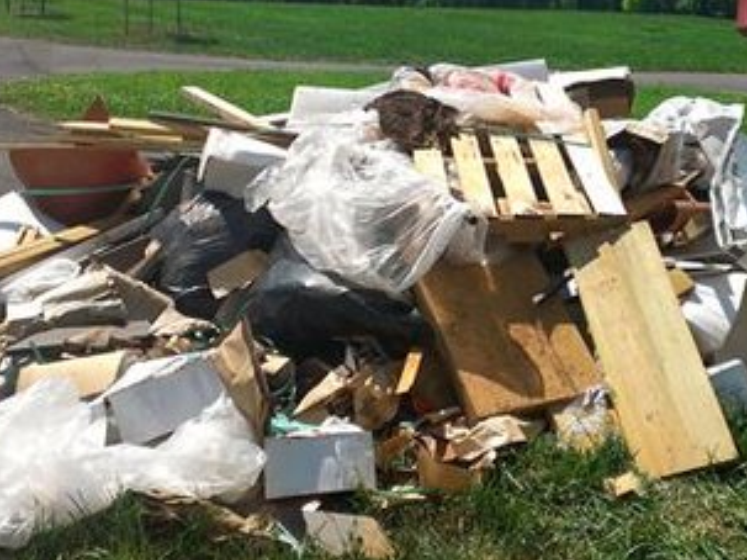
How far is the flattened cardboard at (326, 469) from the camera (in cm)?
340.2
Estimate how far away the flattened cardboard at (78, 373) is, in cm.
388.9
